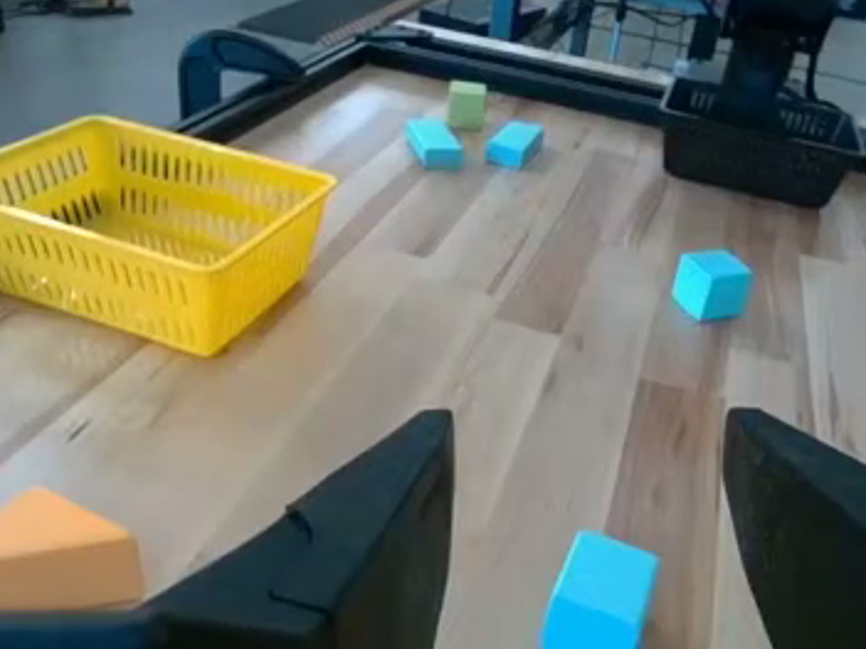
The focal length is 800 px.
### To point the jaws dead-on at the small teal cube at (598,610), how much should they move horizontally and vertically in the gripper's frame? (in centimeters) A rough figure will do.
Right by 1 centimeter, down by 12 centimeters

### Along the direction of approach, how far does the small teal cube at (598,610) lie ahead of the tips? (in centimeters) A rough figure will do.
Approximately 11 centimeters

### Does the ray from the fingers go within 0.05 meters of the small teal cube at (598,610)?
Nope

